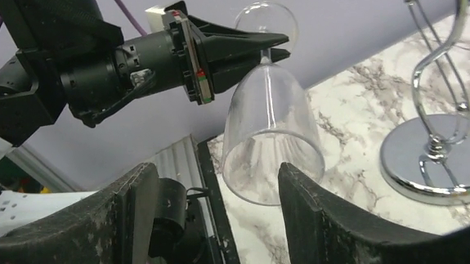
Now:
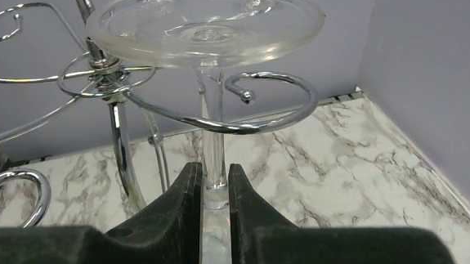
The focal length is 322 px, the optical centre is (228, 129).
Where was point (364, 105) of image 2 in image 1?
out of view
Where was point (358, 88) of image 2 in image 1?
out of view
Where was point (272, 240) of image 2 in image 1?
on the gripper
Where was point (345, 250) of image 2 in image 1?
on the gripper
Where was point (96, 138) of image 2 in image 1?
hidden
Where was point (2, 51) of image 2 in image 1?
hidden
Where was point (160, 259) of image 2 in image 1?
on the gripper
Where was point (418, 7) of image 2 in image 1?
out of view
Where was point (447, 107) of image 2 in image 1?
out of view
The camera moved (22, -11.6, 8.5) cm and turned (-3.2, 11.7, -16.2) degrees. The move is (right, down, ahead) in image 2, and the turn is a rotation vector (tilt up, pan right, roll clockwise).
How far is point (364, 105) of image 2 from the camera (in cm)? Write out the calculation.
Same point in image 1: out of view, so can't triangulate
Depth ~ 63.0 cm
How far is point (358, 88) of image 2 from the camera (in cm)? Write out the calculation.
Same point in image 1: out of view, so can't triangulate
Depth ~ 69.7 cm
